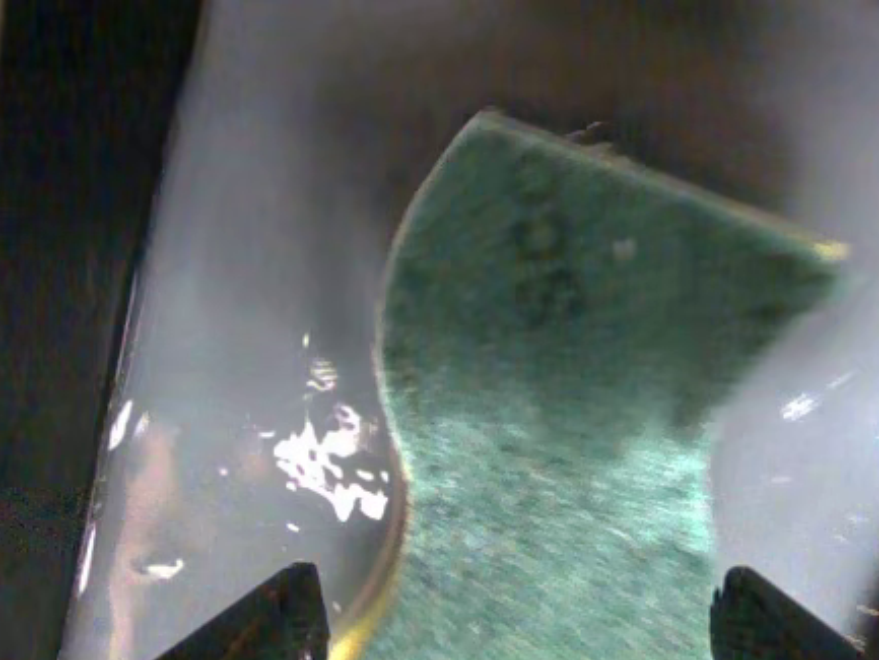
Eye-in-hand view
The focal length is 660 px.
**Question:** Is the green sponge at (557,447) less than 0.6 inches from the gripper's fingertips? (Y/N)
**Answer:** N

